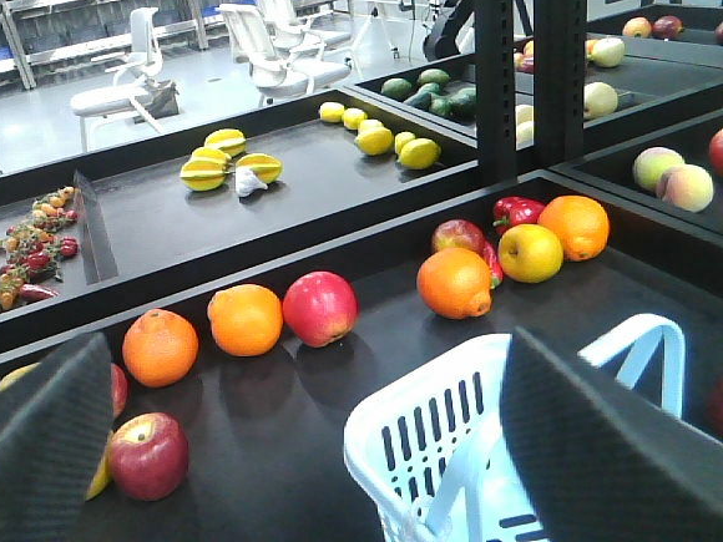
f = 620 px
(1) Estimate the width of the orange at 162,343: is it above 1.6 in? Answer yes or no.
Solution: yes
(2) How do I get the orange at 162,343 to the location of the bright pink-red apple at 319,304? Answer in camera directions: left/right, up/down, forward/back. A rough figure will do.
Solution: right by 7 in, then up by 2 in, then forward by 0 in
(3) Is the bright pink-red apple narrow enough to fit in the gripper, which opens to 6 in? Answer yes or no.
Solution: yes
